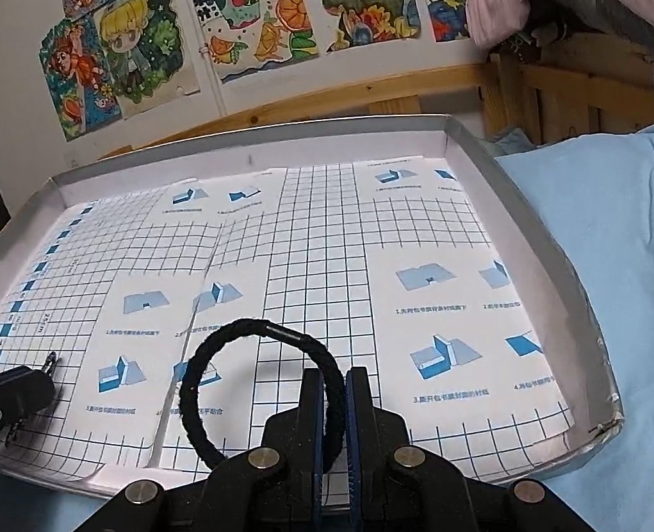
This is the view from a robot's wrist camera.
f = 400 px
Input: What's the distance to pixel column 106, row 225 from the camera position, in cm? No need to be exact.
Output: about 26 centimeters
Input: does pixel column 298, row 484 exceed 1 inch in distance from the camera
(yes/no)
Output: yes
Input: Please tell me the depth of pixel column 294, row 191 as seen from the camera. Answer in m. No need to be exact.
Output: about 0.26 meters
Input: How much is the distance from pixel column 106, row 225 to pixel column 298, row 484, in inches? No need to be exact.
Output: about 10 inches
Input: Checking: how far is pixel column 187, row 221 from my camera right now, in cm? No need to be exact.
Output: about 25 centimeters
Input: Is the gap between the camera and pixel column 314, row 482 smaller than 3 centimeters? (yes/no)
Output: no
